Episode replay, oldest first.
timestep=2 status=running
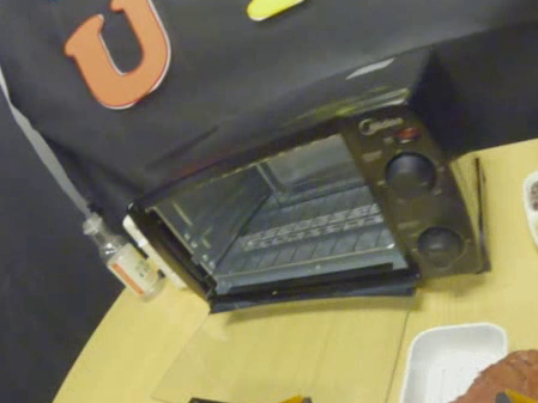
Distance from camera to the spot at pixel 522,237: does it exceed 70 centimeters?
No.
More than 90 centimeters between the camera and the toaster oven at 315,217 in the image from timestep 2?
No.
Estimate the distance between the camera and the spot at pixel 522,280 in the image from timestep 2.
About 27.0 centimeters.
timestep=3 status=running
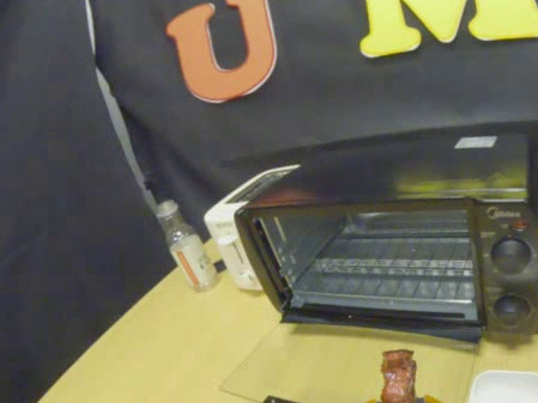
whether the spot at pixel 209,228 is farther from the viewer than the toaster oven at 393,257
Yes.
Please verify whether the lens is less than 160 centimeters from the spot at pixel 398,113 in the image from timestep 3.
Yes.
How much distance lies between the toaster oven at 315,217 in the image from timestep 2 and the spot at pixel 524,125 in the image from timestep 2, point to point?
I get 39.6 centimeters.
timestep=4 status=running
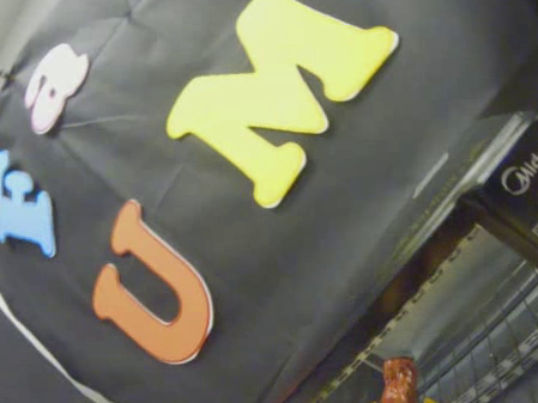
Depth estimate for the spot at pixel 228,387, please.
66.7 centimeters.
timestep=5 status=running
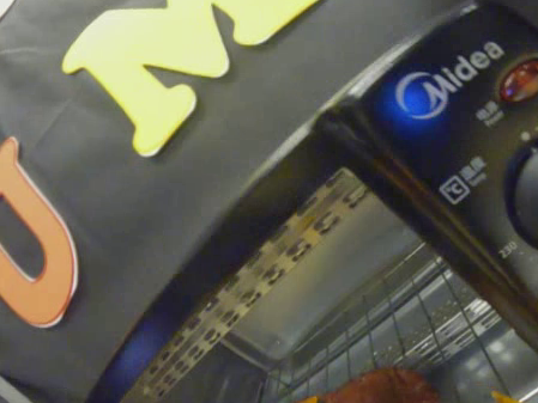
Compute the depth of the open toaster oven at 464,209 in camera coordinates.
It's about 8.2 centimeters away.
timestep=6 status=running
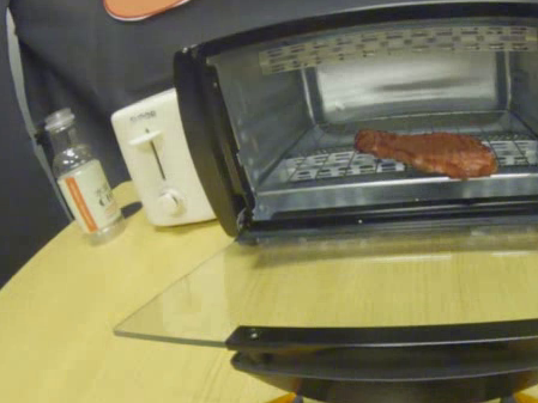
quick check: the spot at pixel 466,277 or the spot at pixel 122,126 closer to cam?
The nearer one is the spot at pixel 466,277.
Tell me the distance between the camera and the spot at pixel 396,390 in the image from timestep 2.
Close to 25.2 centimeters.
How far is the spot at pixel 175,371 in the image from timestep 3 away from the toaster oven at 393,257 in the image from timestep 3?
It comes to 37.6 centimeters.
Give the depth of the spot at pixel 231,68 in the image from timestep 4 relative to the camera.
It's roughly 63.7 centimeters from the lens.
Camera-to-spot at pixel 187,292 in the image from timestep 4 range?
68.9 centimeters or so.
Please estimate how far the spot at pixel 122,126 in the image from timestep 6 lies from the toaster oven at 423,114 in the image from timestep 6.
Around 34.6 centimeters.
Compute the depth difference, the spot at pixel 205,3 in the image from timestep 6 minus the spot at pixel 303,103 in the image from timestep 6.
Something like 13.7 centimeters.
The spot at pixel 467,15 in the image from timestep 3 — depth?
54.3 centimeters from the camera.
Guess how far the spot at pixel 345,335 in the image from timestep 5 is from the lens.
Maybe 29.5 centimeters.
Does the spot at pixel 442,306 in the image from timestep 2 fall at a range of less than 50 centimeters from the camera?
Yes.
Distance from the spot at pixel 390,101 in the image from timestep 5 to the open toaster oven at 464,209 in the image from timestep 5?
Somewhere around 3.4 centimeters.
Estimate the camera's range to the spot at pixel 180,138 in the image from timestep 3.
I'd say 100.2 centimeters.
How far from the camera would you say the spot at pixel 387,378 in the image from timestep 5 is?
16.9 centimeters from the camera.
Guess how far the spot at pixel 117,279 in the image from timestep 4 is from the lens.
76.2 centimeters or so.
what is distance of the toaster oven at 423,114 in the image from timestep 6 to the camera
It's 42.4 centimeters away.
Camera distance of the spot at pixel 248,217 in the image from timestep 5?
The camera is 11.0 centimeters from the spot at pixel 248,217 in the image from timestep 5.
